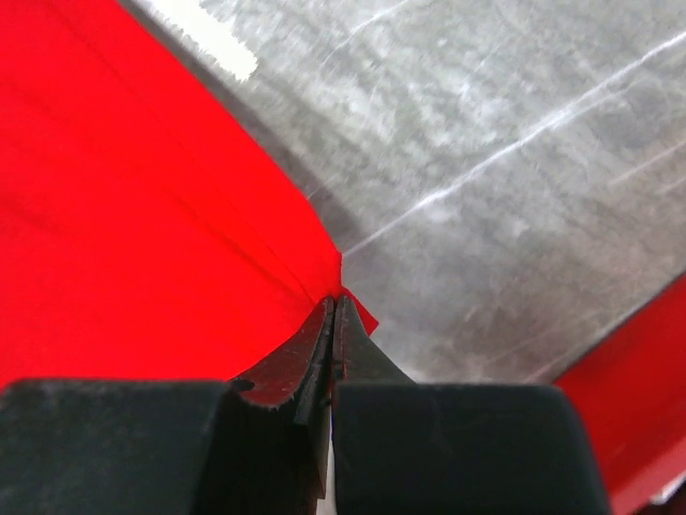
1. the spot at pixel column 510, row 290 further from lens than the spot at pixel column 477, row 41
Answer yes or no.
Yes
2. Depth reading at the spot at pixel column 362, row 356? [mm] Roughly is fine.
92
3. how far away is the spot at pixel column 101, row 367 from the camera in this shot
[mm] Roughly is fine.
204
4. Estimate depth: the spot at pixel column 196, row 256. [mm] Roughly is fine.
187
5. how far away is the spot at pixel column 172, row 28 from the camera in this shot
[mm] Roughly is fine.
162
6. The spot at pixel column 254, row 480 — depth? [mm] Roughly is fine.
45
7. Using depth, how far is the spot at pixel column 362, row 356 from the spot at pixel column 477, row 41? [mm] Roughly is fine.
145
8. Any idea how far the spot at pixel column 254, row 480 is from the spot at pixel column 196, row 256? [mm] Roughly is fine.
155
